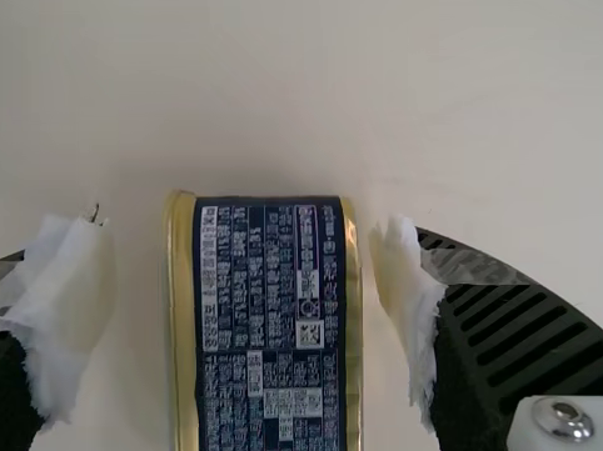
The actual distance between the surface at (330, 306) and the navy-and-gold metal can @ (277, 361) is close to 2 centimeters.
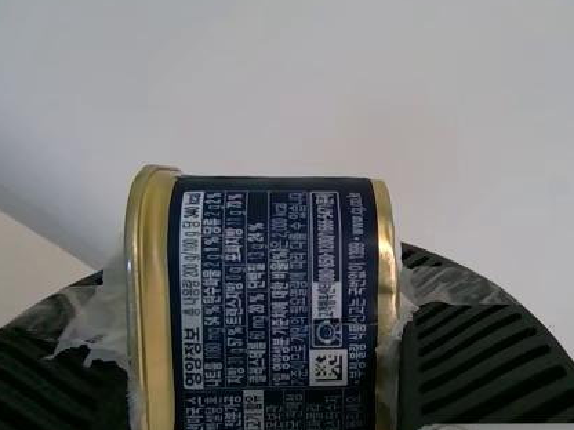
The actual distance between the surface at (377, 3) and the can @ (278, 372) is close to 44 centimeters.
